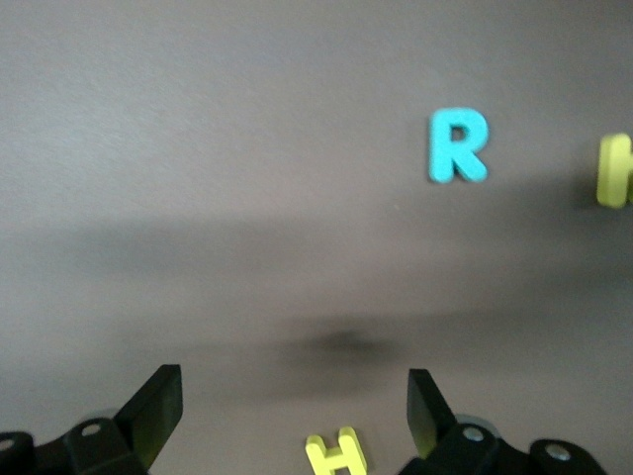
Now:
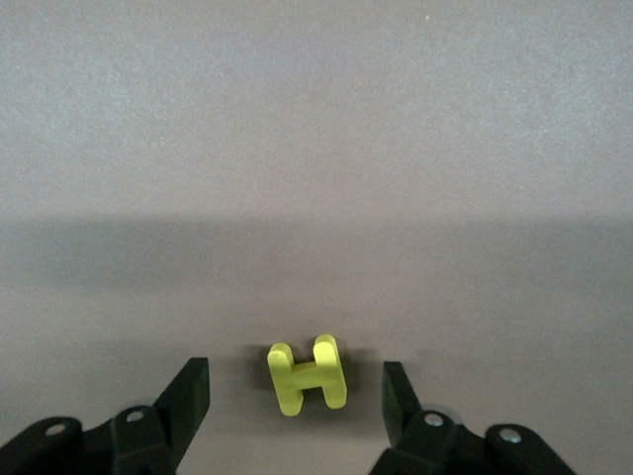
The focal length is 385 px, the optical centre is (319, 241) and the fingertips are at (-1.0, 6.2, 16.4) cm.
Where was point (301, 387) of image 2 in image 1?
[332, 468]
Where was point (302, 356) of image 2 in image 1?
[330, 444]
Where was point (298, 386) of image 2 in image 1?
[329, 467]
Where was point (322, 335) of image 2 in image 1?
[345, 428]
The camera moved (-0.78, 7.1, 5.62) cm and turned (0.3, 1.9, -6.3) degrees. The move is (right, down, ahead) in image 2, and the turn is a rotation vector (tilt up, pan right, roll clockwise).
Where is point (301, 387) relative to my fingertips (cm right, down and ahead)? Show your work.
Match in image 1: (332, 468)
Lens distortion: small
With the camera's turn undone = (332, 468) rotated by (-0.3, -1.9, 6.3) degrees = (294, 470)
Disparity in y = 470 − 387 = 83 px
Pixels from centre = 470 − 241 = 229 px
Depth = (focal length × move down − pixels from centre × move ahead) / disparity = (385 × 7.1 − 229 × 5.62) / 83 = (2733.5 − 1286.98) / 83 = 1446.52 / 83 = 17.4 cm
Right of the camera = (x − centre x) × depth / focal length = (301 − 319) × 17.4 / 385 = -0.8 cm
Down from the camera = (y − centre y) × depth / focal length = (387 − 241) × 17.4 / 385 = 6.6 cm
From the fingertips = (right, down, depth) − fingertips = (-0.8, 6.6, 17.4) − (-1.0, 6.2, 16.4) = (0.2, 0.4, 1.0) cm
Would closing now pinch that exact spot? maybe
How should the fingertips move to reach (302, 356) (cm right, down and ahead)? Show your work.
Match in image 1: (330, 444)
Lens distortion: small
With the camera's turn undone = (330, 444) rotated by (-0.3, -1.9, 6.3) degrees = (295, 446)
Disparity in y = 446 − 356 = 90 px
Pixels from centre = 446 − 241 = 205 px
Depth = (focal length × move down − pixels from centre × move ahead) / disparity = (385 × 7.1 − 205 × 5.62) / 90 = (2733.5 − 1152.1) / 90 = 1581.4 / 90 = 17.6 cm
Right of the camera = (x − centre x) × depth / focal length = (302 − 319) × 17.6 / 385 = -0.8 cm
Down from the camera = (y − centre y) × depth / focal length = (356 − 241) × 17.6 / 385 = 5.3 cm
From the fingertips = (right, down, depth) − fingertips = (-0.8, 5.3, 17.6) − (-1.0, 6.2, 16.4) = (0.2, -0.9, 1.2) cm
Would closing now pinch that exact spot? maybe
